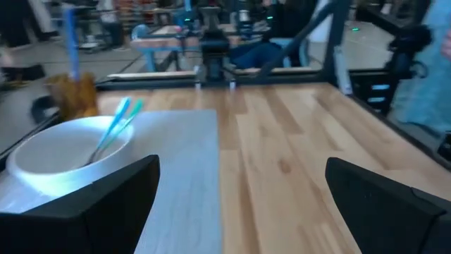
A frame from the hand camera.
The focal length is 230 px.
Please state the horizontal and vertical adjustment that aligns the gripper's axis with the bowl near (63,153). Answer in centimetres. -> You'd move 29.6 cm to the left and 11.8 cm down.
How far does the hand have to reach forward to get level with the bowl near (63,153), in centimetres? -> 25.7 cm or so.
